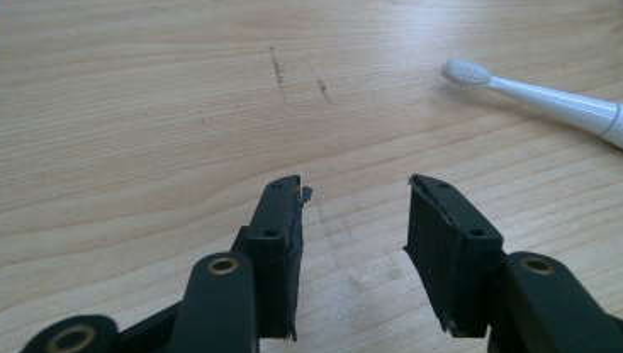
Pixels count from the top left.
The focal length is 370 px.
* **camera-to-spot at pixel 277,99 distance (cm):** 19.0
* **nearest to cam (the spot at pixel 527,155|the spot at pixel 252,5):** spot at pixel 527,155
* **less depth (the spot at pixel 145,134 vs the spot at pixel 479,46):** spot at pixel 145,134
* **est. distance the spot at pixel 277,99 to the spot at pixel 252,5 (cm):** 8.0
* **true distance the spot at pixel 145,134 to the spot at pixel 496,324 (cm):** 16.4
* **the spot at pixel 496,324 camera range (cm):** 7.3
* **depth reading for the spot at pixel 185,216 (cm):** 15.4
